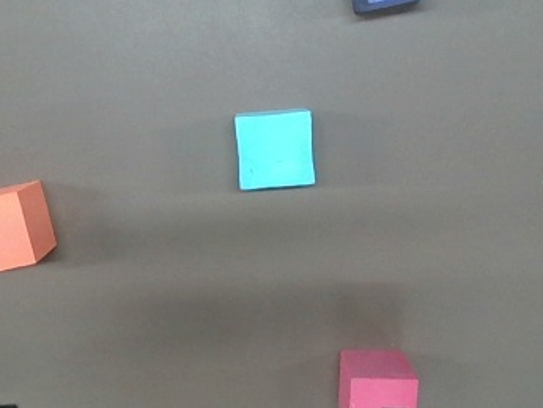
What's the depth of the surface at column 490, row 197 in this frame? No need to be exact. Tell me briefly.
Answer:
From the viewpoint of this photo, the surface at column 490, row 197 is 56cm away.
What's the distance from my viewpoint to the surface at column 159, row 92? No need to be exact. Tell me briefly.
Answer:
The distance between the lens and the surface at column 159, row 92 is 53cm.
i need the depth for the surface at column 539, row 123
No need to be exact. Tell me briefly.
Answer:
Looking through the camera, the surface at column 539, row 123 is about 55cm away.
Work out how far the surface at column 334, row 183 is from the camera's viewpoint. No need to be exact. Tell me briefly.
Answer:
From where the picture was taken, the surface at column 334, row 183 is about 55cm away.
